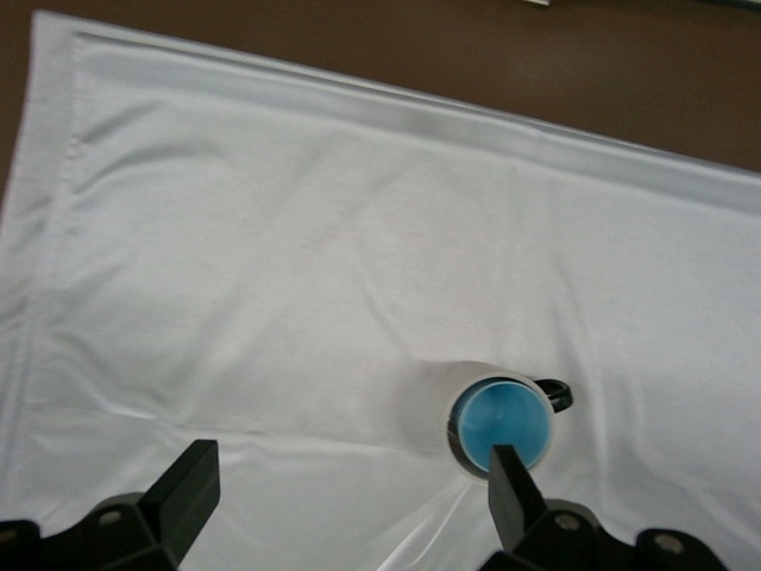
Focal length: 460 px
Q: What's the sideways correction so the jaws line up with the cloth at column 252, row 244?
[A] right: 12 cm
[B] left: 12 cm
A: B
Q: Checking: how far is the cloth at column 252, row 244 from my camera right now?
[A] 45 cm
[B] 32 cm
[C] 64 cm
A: A
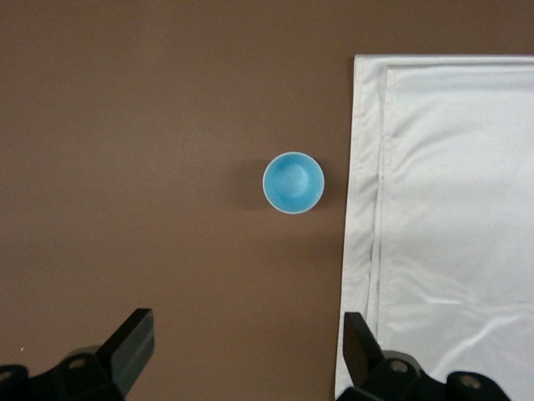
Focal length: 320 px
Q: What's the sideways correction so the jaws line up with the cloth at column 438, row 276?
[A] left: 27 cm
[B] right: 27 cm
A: B
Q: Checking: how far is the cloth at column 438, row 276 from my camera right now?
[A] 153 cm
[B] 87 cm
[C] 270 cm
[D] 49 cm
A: D
